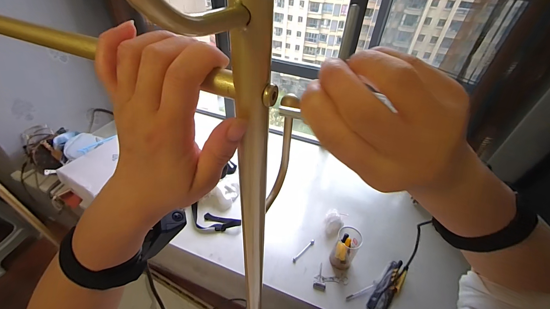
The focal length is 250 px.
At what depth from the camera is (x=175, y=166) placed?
0.150 metres

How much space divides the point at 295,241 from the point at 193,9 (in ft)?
3.818

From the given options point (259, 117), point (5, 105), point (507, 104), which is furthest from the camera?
point (5, 105)

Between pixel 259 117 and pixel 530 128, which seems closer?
pixel 259 117

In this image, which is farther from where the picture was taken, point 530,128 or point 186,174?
point 530,128

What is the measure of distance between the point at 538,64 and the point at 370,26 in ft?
2.534

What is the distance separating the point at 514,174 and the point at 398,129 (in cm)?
137.0

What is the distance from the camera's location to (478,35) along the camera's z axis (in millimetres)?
930

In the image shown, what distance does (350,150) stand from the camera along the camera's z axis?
4.81 inches

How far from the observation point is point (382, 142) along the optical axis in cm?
11.6

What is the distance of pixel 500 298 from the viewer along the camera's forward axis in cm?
22.8

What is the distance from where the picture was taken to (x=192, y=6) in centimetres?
115.9

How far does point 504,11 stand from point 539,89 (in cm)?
28.7

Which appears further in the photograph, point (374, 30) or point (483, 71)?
point (374, 30)

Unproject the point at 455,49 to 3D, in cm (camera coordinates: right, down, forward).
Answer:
(73.0, -42.5, 101.3)

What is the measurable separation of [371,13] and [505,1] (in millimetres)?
617

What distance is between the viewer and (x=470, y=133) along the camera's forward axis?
1018mm

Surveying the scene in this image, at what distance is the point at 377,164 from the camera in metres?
0.122

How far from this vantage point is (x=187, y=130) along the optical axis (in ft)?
0.484

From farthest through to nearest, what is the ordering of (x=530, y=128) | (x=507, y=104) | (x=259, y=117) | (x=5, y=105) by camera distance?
(x=5, y=105) → (x=530, y=128) → (x=507, y=104) → (x=259, y=117)

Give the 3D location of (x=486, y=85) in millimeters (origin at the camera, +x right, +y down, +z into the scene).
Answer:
(780, -255, 921)

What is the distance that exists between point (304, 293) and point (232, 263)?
0.307 metres

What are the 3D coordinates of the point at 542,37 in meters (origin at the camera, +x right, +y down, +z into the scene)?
(0.832, -0.363, 0.779)
